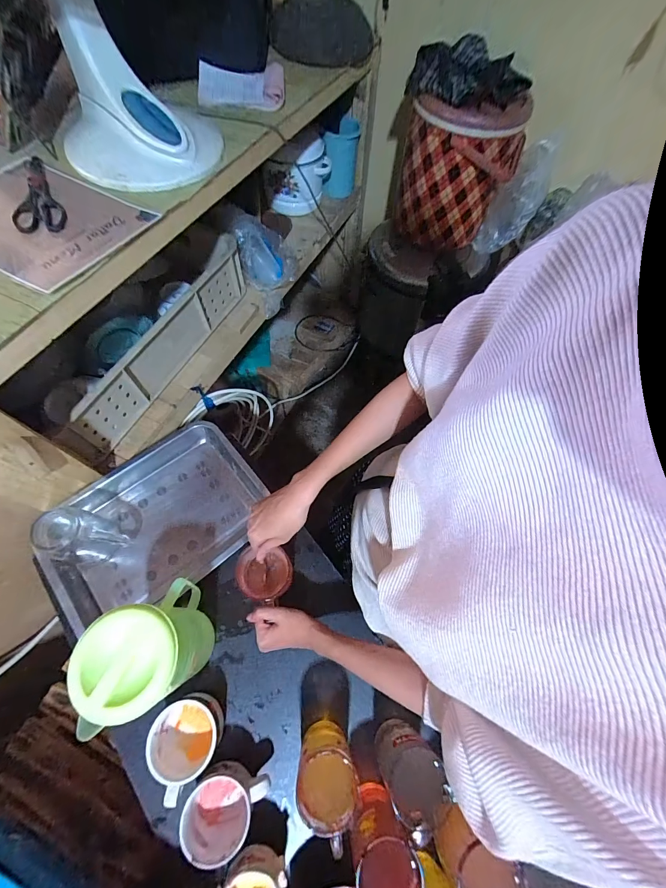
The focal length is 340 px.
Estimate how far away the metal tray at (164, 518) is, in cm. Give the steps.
Opposite edges: (48, 595), (251, 468)
Actual span parallel to the image plane ≈ 42.6 cm
Span in the image = √((251 - 48)² + (595 - 468)²) = 239 px
Distance = focal length × actual span / span in the image = 340 × 42.6 / 239 = 60.6 cm
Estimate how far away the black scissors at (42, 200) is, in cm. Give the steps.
Opposite edges: (28, 161), (61, 231)
Actual span parallel to the image plane ≈ 12.7 cm
Span in the image = √((61 - 28)² + (231 - 161)²) = 77 px
Distance = focal length × actual span / span in the image = 340 × 12.7 / 77 = 56.1 cm
